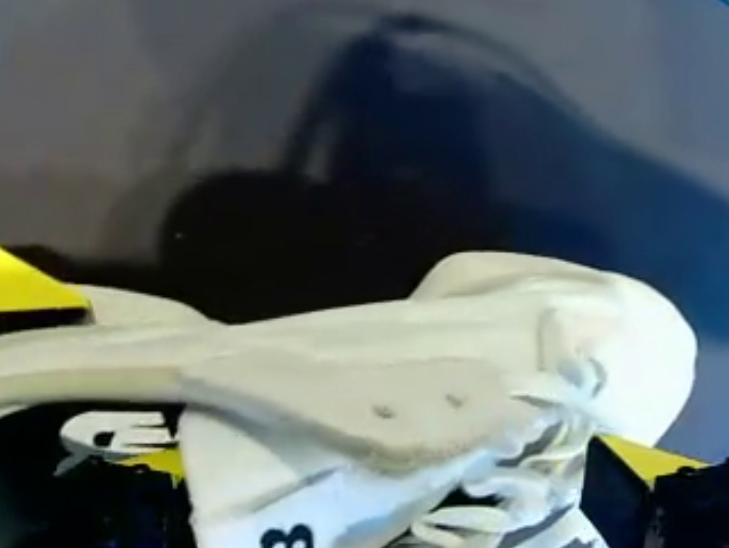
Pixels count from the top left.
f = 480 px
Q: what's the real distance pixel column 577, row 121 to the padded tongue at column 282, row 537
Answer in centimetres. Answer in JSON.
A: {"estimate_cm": 22.0}
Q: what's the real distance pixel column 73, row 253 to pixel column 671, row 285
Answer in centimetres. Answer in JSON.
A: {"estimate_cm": 29.7}
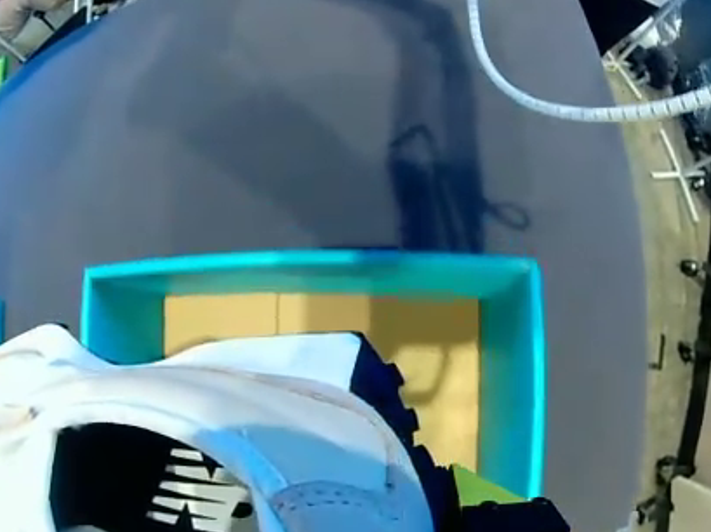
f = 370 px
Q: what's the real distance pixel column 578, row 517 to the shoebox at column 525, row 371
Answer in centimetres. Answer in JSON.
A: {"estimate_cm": 28.2}
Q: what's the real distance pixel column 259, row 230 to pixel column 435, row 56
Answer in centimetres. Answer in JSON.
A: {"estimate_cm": 32.6}
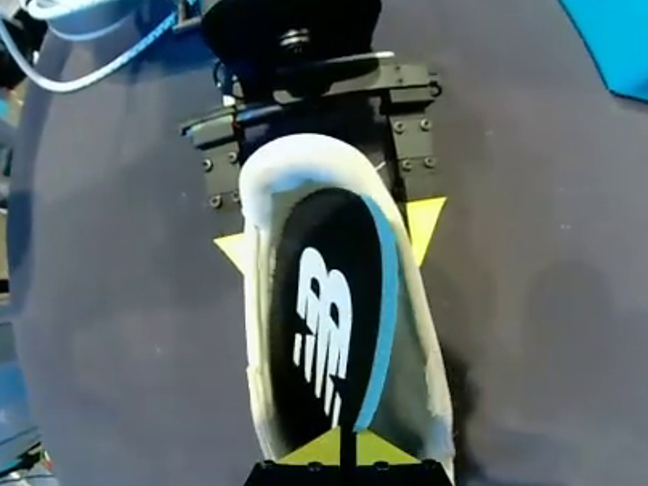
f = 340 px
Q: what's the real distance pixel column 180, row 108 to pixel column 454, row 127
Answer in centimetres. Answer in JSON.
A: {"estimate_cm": 21.0}
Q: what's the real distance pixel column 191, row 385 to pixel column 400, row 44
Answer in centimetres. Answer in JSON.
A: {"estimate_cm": 30.1}
